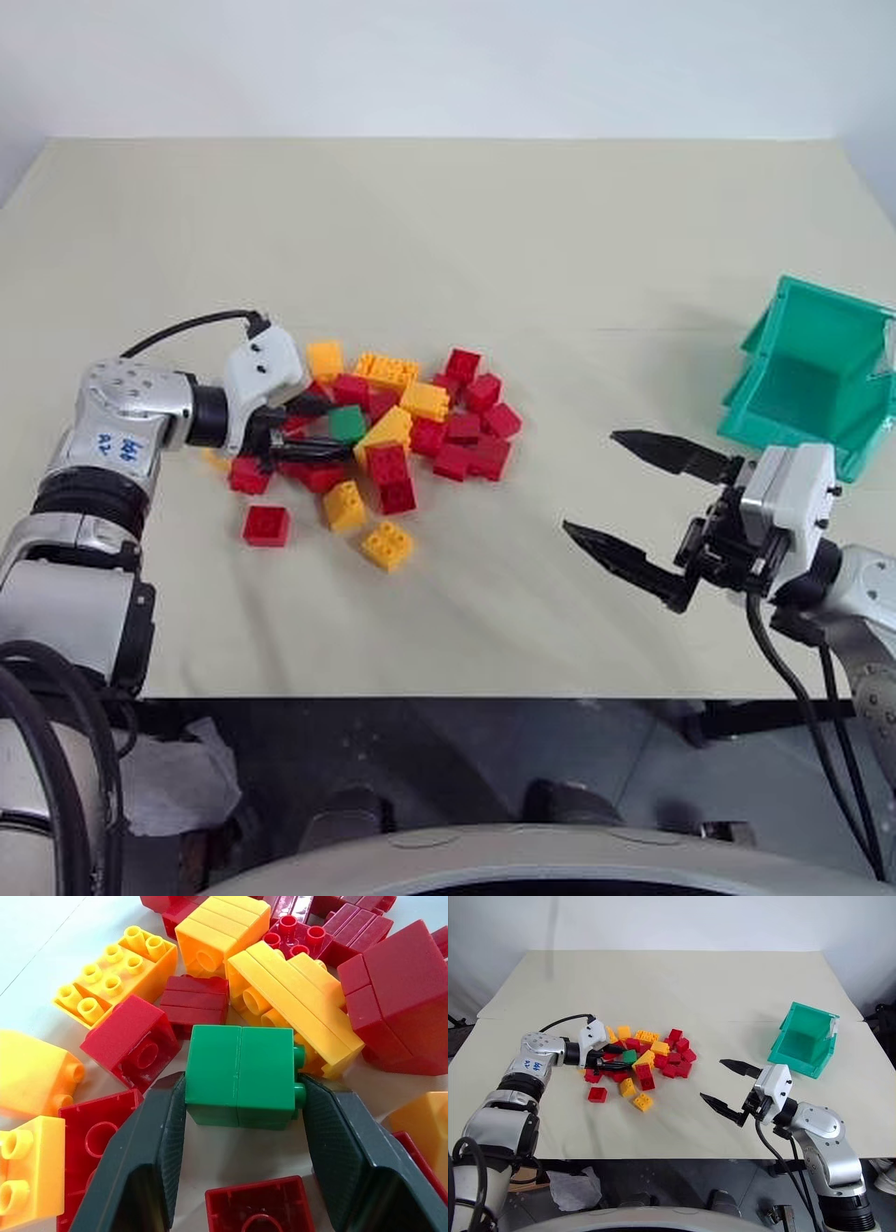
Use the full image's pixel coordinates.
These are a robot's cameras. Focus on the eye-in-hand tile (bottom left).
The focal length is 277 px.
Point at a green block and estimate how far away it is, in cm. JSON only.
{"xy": [243, 1076], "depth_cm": 9.4}
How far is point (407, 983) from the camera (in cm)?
8.4
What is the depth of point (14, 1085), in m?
0.104
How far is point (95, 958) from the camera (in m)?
0.166
